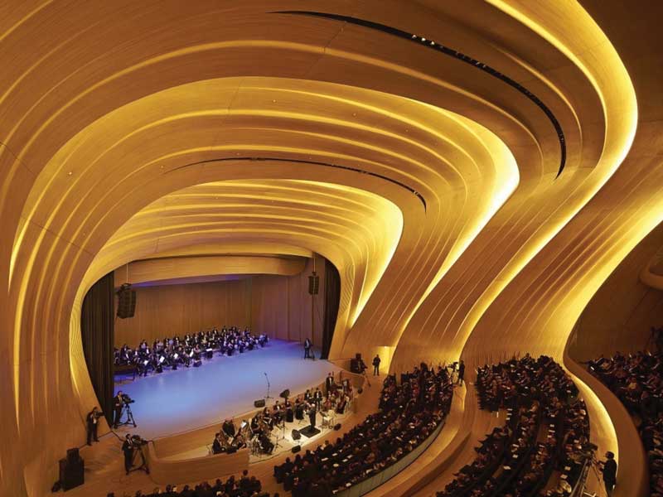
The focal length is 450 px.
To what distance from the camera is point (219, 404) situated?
547 inches

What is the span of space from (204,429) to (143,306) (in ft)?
40.0

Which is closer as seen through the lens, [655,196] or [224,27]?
[224,27]

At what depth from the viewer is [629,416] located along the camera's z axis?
8.85 metres

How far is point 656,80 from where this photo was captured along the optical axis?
4949mm

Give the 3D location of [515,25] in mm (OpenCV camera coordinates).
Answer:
(1841, -2240, 4516)

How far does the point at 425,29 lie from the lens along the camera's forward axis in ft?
14.9

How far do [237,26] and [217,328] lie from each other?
2294cm

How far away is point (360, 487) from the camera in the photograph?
8.87m

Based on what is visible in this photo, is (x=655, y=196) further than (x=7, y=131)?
Yes

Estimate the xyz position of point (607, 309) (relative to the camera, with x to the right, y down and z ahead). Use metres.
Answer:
(10.02, 2.21, 16.33)

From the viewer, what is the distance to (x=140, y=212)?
11.7 meters

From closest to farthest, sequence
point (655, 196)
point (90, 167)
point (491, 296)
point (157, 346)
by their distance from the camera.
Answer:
point (90, 167), point (655, 196), point (491, 296), point (157, 346)

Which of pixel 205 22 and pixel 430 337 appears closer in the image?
pixel 205 22

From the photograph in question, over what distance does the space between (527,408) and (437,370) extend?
702cm

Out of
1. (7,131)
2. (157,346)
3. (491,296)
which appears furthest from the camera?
(157,346)

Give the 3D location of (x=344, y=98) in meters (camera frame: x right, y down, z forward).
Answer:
(0.21, -2.45, 7.38)

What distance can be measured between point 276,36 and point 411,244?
11.8m

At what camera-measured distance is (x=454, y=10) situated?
14.1 feet

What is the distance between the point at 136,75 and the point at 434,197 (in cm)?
973

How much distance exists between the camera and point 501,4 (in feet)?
14.5

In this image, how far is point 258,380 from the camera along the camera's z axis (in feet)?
56.0

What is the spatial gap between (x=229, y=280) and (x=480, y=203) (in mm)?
16871
